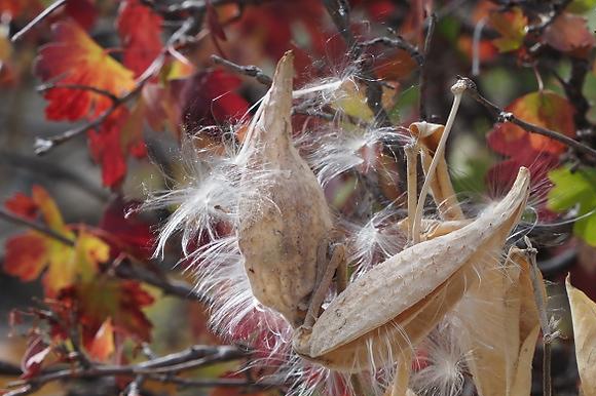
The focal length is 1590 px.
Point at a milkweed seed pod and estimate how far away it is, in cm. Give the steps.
Position in the image: (281, 206)
Opposite edges: (281, 58), (293, 325)
Size in the image = sqrt((293 - 281)^2 + (325 - 58)^2) = 267 px
Real size: about 7.5 cm
Depth = focal length * real size / size in the image = 1590 * 7.5 / 267 = 44.7 cm
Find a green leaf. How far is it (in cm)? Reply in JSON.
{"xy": [589, 200], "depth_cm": 62.6}
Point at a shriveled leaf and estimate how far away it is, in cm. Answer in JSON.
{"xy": [504, 357], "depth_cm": 47.4}
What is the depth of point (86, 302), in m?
0.697
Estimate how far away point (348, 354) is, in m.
0.432
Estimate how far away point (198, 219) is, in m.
0.483
